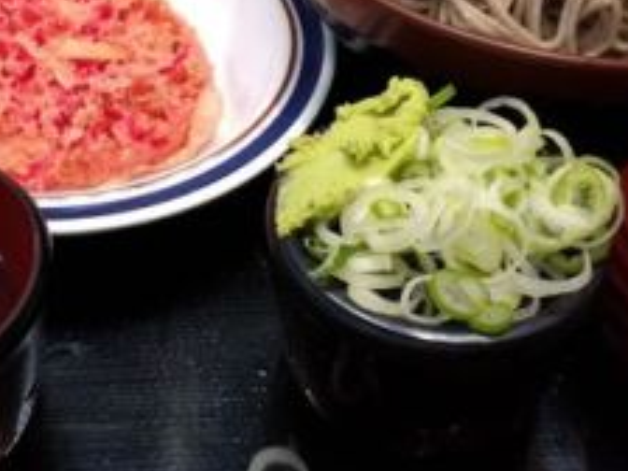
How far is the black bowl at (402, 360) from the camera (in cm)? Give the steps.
Edge pixels: (263, 214), (596, 295)
True size ~ 8.5 cm
Size in pixels = sqrt((596 - 263)**2 + (295 - 214)**2) = 343 px
Focal length ~ 1040 px
Depth = focal length * true size / size in pixels = 1040 * 8.5 / 343 = 25.8 cm
